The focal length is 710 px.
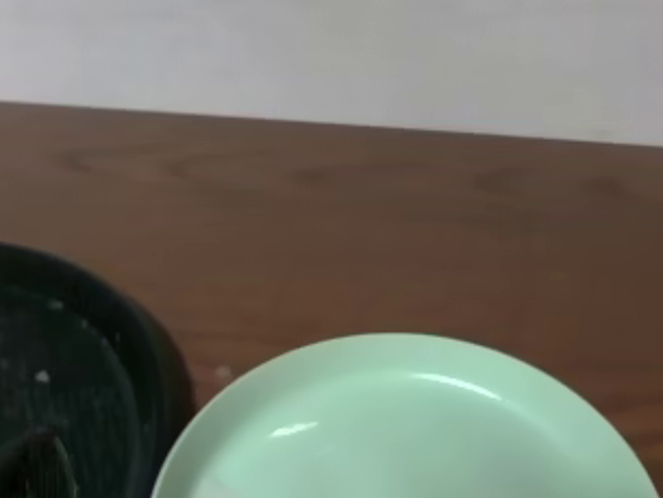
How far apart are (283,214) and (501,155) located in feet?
0.650

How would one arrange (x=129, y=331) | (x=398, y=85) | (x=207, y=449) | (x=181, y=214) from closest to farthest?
1. (x=207, y=449)
2. (x=129, y=331)
3. (x=181, y=214)
4. (x=398, y=85)

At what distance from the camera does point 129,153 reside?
1.922ft

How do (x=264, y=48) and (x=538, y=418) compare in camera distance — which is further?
(x=264, y=48)

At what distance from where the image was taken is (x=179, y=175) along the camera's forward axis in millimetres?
551

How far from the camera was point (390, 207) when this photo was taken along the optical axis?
504mm

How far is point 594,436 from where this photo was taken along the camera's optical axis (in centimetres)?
28.8

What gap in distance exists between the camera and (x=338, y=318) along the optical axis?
0.398 metres

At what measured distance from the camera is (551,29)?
1.814ft

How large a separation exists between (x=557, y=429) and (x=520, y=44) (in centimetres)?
36.6

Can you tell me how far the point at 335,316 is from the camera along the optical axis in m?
0.400

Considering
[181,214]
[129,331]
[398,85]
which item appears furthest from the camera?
[398,85]

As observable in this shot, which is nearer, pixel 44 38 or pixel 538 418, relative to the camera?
pixel 538 418

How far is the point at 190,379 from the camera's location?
360 millimetres

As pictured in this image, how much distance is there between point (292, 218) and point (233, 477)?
0.234 m

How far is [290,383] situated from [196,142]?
334mm

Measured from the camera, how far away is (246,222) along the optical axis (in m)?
0.489

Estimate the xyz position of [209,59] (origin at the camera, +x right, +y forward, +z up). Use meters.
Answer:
(-0.105, 0.624, 0.167)

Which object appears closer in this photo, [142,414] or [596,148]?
[142,414]

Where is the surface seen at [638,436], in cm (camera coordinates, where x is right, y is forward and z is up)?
(14.2, 31.8, -8.7)

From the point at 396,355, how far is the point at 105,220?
0.834 ft

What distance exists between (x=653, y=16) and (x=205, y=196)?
0.376 metres

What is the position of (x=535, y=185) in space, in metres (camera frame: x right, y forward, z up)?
(0.158, 0.531, 0.049)
